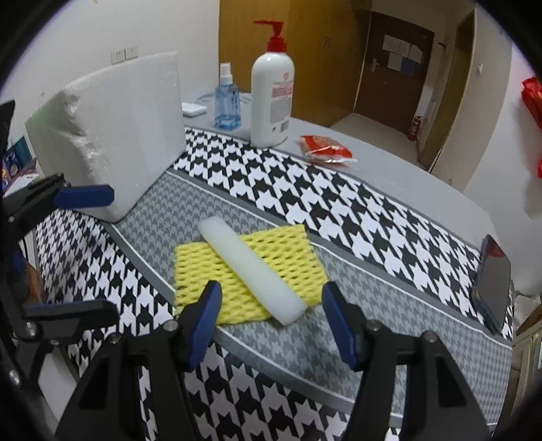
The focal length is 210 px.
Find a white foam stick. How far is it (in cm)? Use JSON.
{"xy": [273, 293], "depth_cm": 12.7}
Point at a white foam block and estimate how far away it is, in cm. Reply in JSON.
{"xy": [113, 127], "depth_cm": 13.9}
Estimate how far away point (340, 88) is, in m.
2.036
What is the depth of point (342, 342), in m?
0.076
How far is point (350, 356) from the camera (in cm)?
6.4
